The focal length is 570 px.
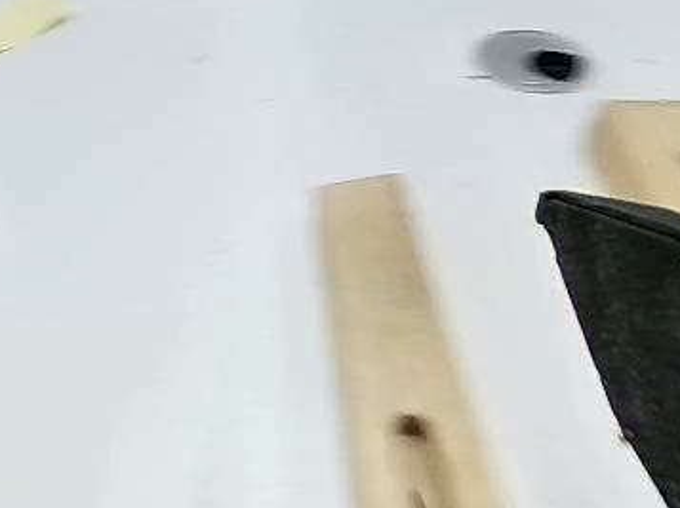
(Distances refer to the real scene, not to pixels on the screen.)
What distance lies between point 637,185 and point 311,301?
0.133m

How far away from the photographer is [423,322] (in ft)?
0.686

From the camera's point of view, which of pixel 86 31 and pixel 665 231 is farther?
pixel 86 31

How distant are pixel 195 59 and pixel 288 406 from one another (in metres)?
0.229

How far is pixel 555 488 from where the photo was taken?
172 mm

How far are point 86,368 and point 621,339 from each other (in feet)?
0.573

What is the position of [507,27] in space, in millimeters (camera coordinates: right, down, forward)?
(102, -140, 350)

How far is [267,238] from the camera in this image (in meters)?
0.237

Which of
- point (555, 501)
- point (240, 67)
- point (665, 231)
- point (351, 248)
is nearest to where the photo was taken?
point (665, 231)

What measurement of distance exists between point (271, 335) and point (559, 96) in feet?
0.662

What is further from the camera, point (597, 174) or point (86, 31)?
point (86, 31)

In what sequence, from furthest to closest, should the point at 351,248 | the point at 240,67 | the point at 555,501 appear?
the point at 240,67
the point at 351,248
the point at 555,501

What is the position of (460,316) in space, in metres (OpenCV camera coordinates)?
(0.042, 0.021, 0.210)

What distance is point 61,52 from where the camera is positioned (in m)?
0.338

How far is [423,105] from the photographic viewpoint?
300 mm

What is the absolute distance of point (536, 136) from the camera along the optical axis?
0.281 metres

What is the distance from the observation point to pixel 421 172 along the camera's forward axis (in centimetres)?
26.4

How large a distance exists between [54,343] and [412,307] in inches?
5.12

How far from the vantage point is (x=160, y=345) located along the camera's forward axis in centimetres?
20.6

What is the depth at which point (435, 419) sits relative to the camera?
7.29 inches

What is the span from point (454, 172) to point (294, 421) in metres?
0.135

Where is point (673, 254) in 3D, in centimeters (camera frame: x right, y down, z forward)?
(3.8, 0.0, 7.0)

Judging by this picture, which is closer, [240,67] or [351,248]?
[351,248]
